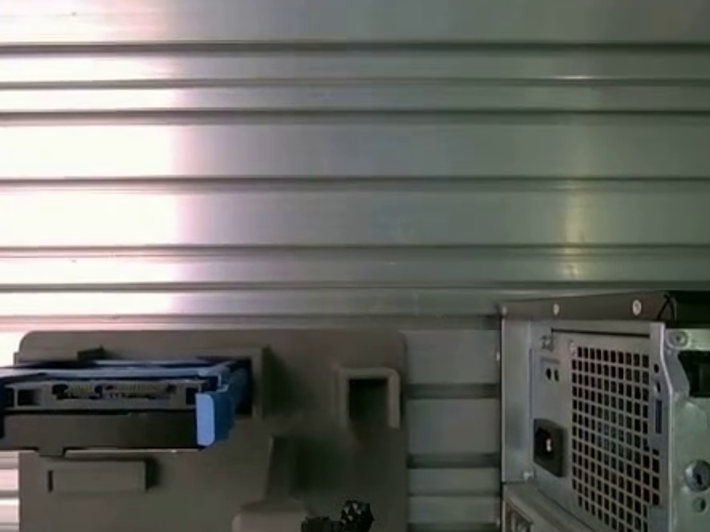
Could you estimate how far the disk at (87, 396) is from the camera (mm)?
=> 202
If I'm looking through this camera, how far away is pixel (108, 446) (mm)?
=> 198
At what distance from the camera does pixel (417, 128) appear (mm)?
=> 376
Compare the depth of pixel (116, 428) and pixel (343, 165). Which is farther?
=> pixel (343, 165)
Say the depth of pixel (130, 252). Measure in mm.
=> 356
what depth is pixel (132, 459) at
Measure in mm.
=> 334
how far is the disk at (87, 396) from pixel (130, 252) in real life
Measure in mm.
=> 166
